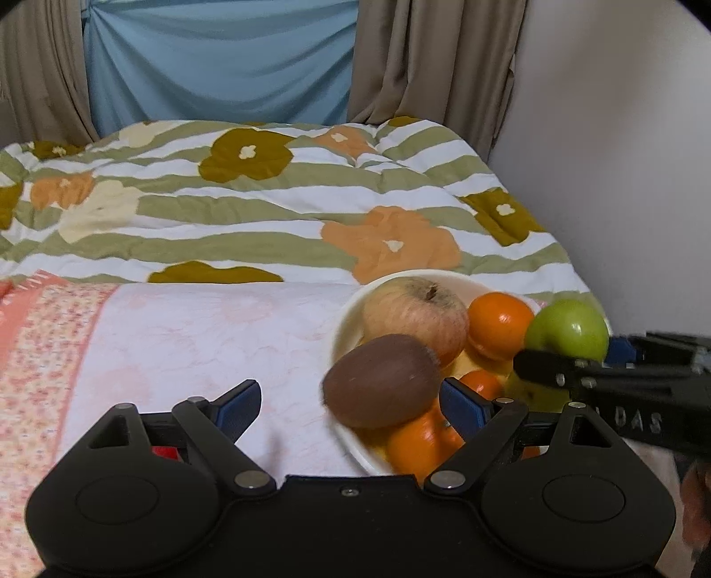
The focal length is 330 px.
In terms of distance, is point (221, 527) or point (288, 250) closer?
point (221, 527)

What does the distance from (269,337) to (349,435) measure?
0.364 feet

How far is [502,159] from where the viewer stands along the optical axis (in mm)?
1140

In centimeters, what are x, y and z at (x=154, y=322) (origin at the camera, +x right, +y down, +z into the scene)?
(-16.3, 1.1, 24.4)

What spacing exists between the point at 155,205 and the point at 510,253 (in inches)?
31.13

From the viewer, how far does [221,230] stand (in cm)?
60.7

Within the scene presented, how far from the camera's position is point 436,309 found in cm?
20.0

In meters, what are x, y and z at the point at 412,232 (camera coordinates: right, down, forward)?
(0.128, -0.157, 0.658)

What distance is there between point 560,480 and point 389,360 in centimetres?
12.0

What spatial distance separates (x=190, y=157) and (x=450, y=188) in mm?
736

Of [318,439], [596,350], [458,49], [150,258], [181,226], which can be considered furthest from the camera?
[458,49]

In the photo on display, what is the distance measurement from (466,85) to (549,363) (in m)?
1.286

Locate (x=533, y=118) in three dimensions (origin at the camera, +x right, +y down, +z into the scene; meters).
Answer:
(0.661, -0.688, 0.911)

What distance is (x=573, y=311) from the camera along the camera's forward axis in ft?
0.492

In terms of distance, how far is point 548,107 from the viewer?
32.47 inches

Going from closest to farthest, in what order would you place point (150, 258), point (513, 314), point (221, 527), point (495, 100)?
point (221, 527) → point (513, 314) → point (150, 258) → point (495, 100)

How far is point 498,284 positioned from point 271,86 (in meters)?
1.143

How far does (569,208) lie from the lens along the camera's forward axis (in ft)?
2.775

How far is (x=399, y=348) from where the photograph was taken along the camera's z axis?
0.171 m

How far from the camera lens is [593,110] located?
645 mm

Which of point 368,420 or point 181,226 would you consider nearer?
point 368,420

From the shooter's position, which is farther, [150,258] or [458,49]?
[458,49]

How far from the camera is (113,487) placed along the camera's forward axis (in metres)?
0.045
